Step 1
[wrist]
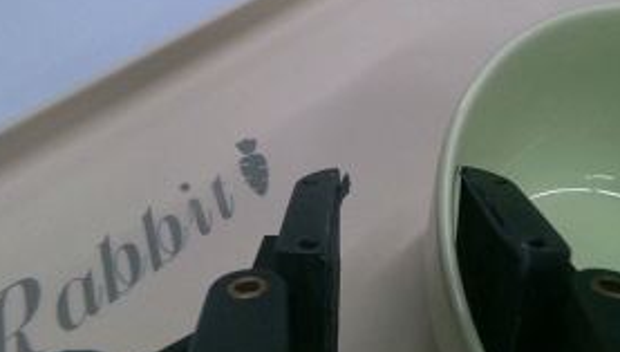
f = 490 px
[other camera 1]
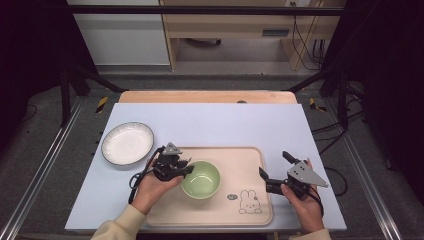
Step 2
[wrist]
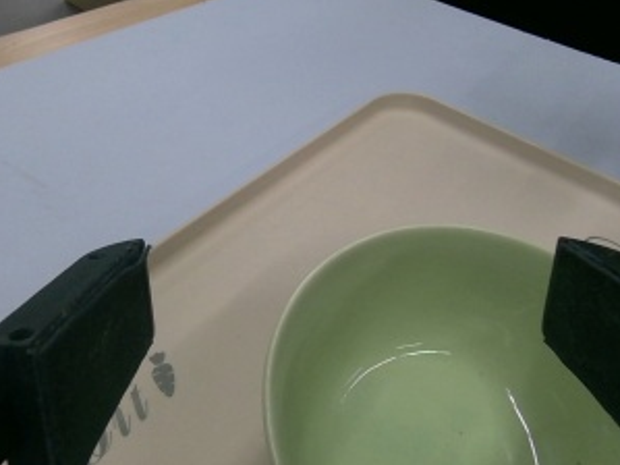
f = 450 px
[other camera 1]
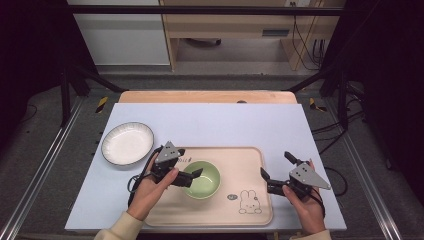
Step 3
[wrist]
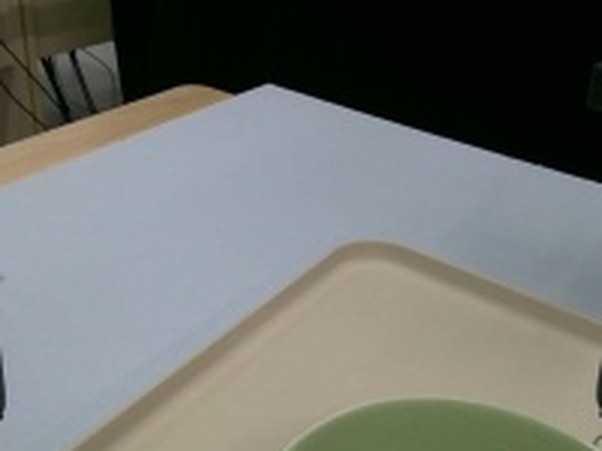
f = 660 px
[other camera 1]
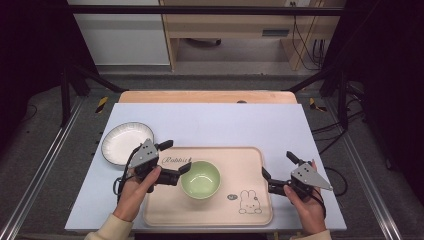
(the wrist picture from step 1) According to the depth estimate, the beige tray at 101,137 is 155 millimeters from the camera.
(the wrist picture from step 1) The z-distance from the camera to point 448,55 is 181 millimeters.
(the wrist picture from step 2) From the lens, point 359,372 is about 185 millimeters away.
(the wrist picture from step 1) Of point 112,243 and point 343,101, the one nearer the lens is point 112,243.
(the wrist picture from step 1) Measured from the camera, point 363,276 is 141 millimeters away.
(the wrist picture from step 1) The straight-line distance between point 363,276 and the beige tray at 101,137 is 90 millimeters.
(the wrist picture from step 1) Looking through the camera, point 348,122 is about 164 millimeters away.
